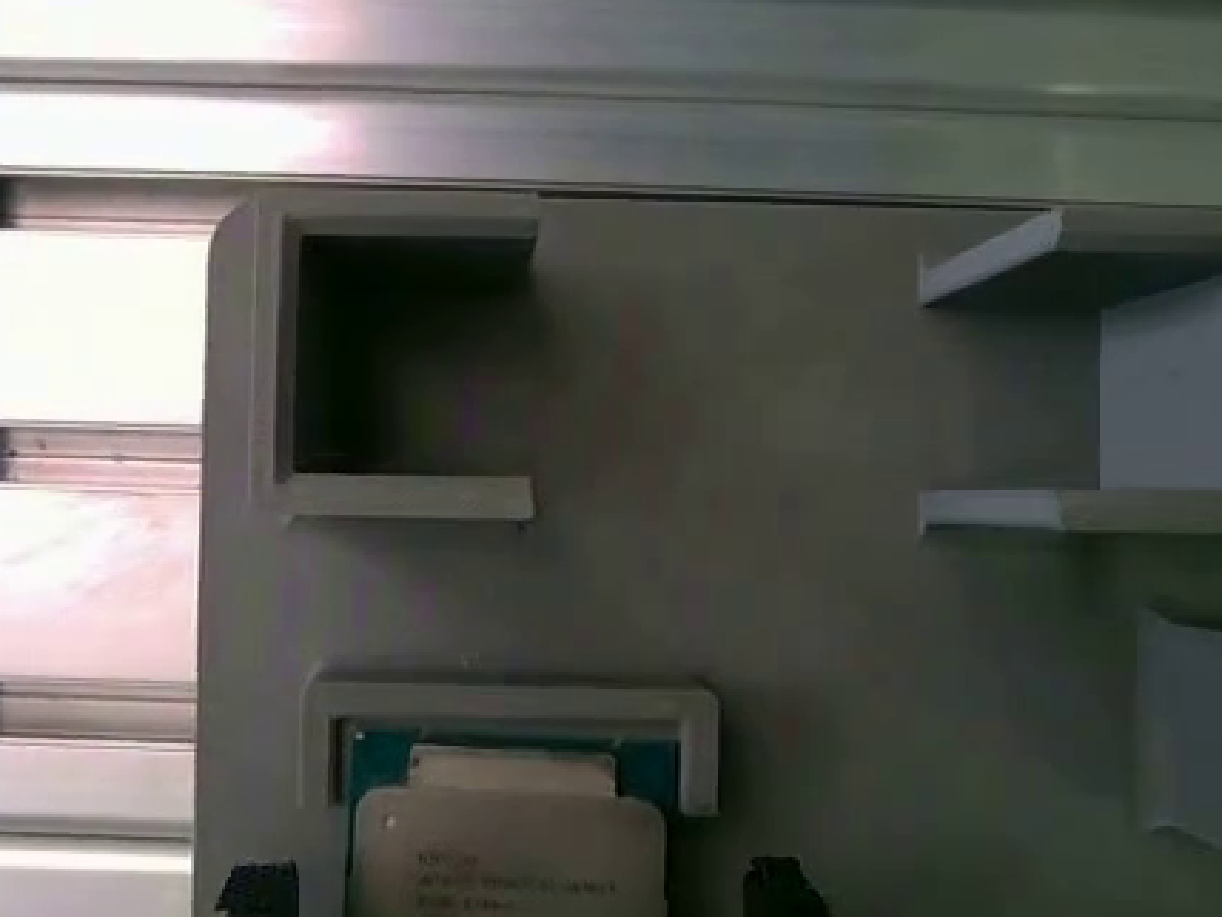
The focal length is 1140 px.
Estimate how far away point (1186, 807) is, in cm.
16.1
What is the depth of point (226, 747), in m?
0.169
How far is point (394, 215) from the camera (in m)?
0.134
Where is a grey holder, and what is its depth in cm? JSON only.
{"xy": [1214, 408], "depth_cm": 14.4}
